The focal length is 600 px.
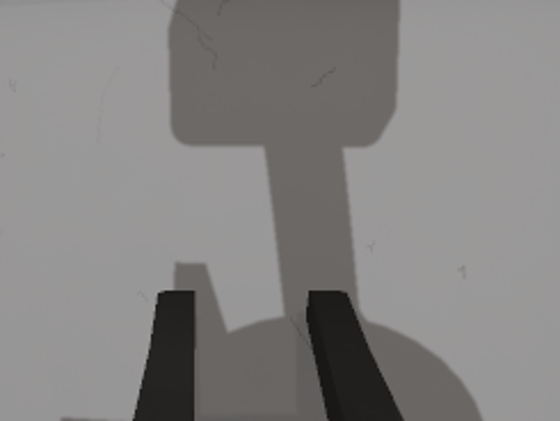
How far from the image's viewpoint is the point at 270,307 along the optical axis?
0.131m

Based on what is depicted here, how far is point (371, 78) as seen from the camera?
0.123 metres

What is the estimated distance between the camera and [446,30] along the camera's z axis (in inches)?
4.77

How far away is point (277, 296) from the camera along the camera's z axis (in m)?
0.131

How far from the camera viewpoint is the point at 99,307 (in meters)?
0.132

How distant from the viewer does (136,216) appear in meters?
0.128

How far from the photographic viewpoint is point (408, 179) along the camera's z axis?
0.414ft
